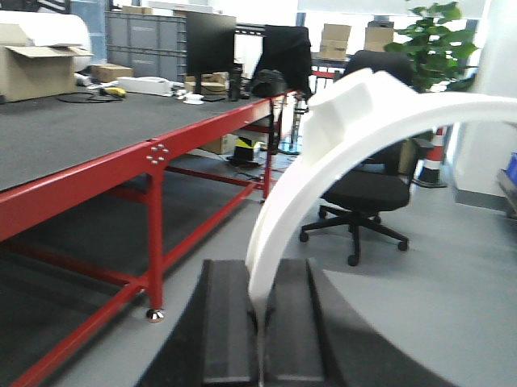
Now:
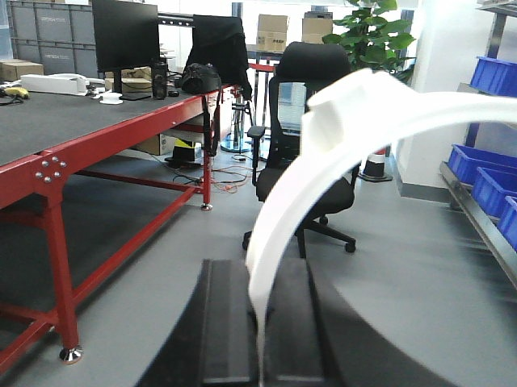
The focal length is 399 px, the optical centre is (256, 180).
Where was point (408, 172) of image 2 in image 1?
[464, 180]
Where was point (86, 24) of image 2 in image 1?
[171, 33]
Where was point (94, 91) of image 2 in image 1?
[177, 93]
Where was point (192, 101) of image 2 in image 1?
[261, 104]
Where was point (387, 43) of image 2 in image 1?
[449, 52]
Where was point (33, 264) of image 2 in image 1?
[119, 240]
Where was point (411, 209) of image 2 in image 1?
[466, 215]
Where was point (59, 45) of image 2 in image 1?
[146, 52]
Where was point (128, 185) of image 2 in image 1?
[195, 179]
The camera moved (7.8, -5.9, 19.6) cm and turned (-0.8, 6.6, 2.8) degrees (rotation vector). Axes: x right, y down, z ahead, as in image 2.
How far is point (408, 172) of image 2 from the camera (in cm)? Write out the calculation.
Same point in image 1: (464, 180)
Lens distortion: small
With the camera's turn undone = (464, 180) rotated by (0.8, -6.6, -2.8) degrees = (408, 166)
Disparity in y = 166 − 172 = -6 px, too small to triangulate
Estimated depth ≈ 288.5 cm
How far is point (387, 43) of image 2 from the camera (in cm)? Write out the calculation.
Same point in image 1: (449, 52)
Lens distortion: small
With the camera's turn undone = (449, 52) rotated by (0.8, -6.6, -2.8) degrees = (390, 44)
Disparity in x = 390 − 387 = 3 px, too small to triangulate
Estimated depth ≈ 319.0 cm
